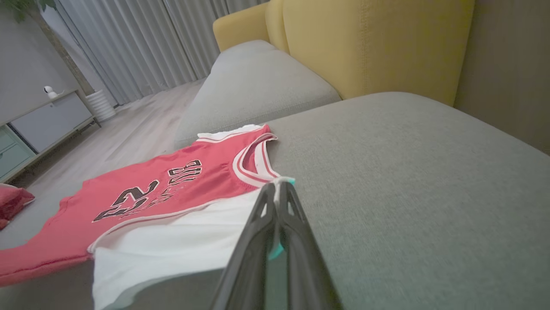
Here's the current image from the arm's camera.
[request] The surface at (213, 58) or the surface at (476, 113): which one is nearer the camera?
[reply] the surface at (476, 113)
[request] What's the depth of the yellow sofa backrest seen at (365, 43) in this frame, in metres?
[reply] 0.51 m
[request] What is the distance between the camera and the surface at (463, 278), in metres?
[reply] 0.16 m
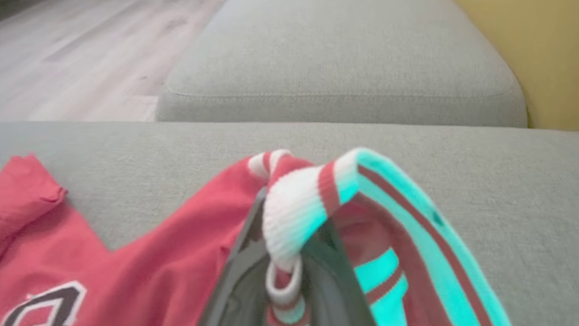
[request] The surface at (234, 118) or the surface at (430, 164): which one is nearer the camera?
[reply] the surface at (430, 164)
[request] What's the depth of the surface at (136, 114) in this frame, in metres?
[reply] 1.16 m
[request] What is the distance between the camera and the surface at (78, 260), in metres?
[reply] 0.21 m
